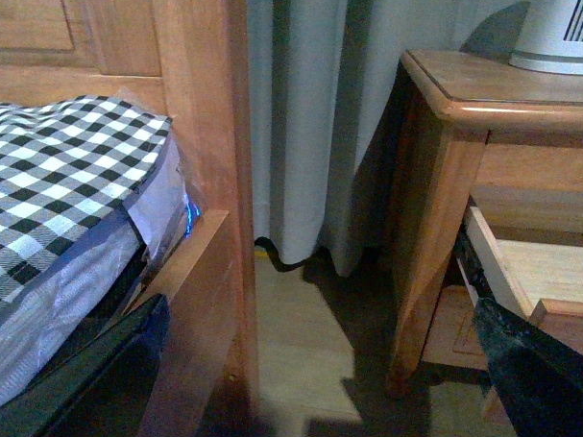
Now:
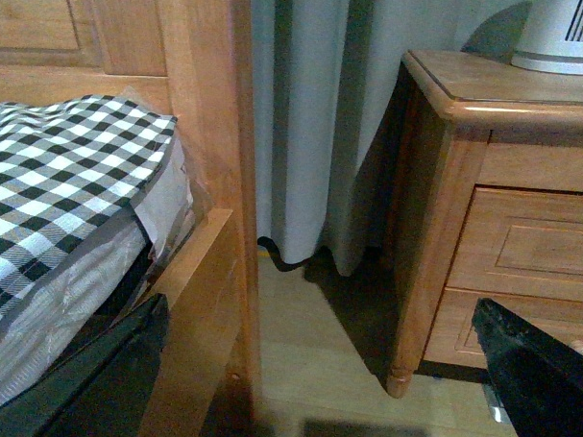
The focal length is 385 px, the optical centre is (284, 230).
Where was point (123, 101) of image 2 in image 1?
[117, 101]
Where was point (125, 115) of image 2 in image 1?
[119, 116]
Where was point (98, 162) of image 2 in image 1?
[91, 163]
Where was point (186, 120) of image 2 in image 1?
[181, 121]
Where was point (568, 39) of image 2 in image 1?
[566, 39]
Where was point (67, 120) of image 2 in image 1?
[61, 121]
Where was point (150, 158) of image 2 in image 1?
[144, 159]
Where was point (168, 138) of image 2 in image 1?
[162, 139]
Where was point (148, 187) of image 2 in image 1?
[142, 188]
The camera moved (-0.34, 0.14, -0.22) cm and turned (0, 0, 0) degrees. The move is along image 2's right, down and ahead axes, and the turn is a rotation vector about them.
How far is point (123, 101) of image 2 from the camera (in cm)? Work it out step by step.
Same point in image 1: (117, 101)
Lens distortion: small
With the camera's turn undone = (117, 101) rotated by (0, 0, 0) degrees = (117, 101)
Parallax in x = 117 - 123 = -6 px, too small to triangulate
Estimated depth ≈ 32.6 cm
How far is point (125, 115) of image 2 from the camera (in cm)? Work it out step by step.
Same point in image 1: (119, 116)
Lens distortion: small
With the camera's turn undone = (119, 116) rotated by (0, 0, 0) degrees = (119, 116)
Parallax in x = 119 - 125 = -6 px, too small to triangulate
Estimated depth ≈ 31.0 cm
